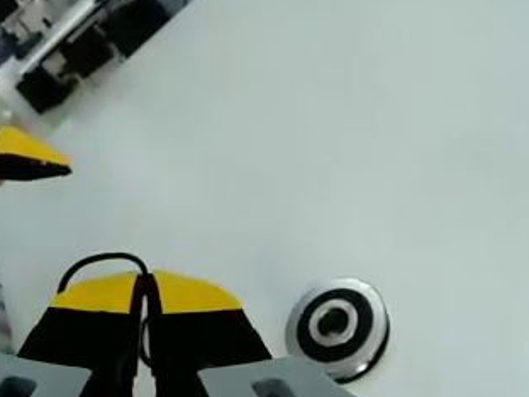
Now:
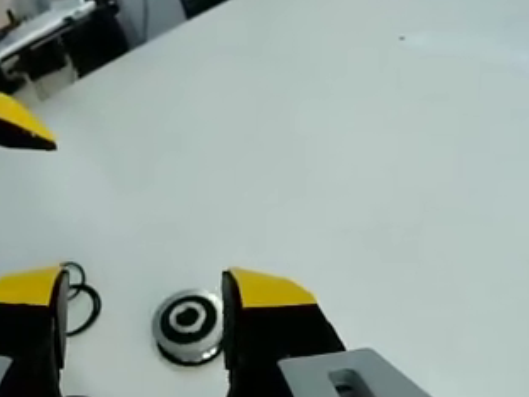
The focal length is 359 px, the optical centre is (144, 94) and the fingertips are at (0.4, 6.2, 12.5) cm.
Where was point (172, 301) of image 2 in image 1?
[307, 302]
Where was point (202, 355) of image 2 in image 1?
[356, 369]
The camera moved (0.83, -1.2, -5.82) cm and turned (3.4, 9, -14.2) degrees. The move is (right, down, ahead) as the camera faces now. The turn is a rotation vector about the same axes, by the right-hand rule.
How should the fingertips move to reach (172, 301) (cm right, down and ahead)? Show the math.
In image 1: (307, 302)
Lens distortion: too large to triangulate
Depth: about 17.5 cm
Right of the camera: about 1.5 cm
Down from the camera: about 11.4 cm
Offset = (right, down, depth) - fingertips = (1.5, 11.4, 17.5) - (0.4, 6.2, 12.5) = (1.1, 5.2, 5.0) cm
Is that point where the fingertips would close? no
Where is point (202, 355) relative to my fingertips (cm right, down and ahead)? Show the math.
In image 1: (356, 369)
Lens distortion: too large to triangulate
Depth: about 14.8 cm
Right of the camera: about 3.0 cm
Down from the camera: about 13.5 cm
Offset = (right, down, depth) - fingertips = (3.0, 13.5, 14.8) - (0.4, 6.2, 12.5) = (2.6, 7.3, 2.3) cm
Is that point where the fingertips would close? no
